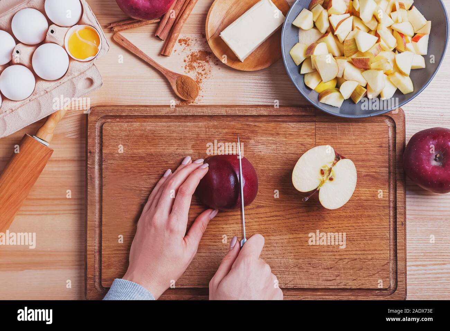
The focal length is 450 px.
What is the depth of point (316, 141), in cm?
59.5
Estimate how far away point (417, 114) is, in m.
0.602
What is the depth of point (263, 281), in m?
0.553
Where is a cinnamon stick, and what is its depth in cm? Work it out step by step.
Location: (133, 25)
Edge pixels: (111, 29), (160, 19)
Apparent size = √((160 − 111)² + (29 − 19)²) = 50 px
Actual size ≈ 6.6 cm
Distance from the camera = focal length × actual size / apparent size = 450 × 6.6 / 50 = 59.4 cm
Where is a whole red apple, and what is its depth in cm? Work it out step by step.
Location: (227, 182)
Edge pixels: (198, 197), (254, 170)
Apparent size = √((254 − 198)² + (197 − 170)²) = 62 px
Actual size ≈ 7.8 cm
Distance from the camera = focal length × actual size / apparent size = 450 × 7.8 / 62 = 56.6 cm
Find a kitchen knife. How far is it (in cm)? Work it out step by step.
Location: (242, 196)
Edge pixels: (238, 136), (243, 245)
Apparent size = √((243 − 238)² + (245 − 136)²) = 109 px
Actual size ≈ 13.5 cm
Distance from the camera = focal length × actual size / apparent size = 450 × 13.5 / 109 = 55.7 cm
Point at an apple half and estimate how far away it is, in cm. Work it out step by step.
Location: (325, 176)
Edge pixels: (298, 160), (352, 193)
Apparent size = √((352 − 298)² + (193 − 160)²) = 63 px
Actual size ≈ 8.1 cm
Distance from the camera = focal length × actual size / apparent size = 450 × 8.1 / 63 = 57.9 cm
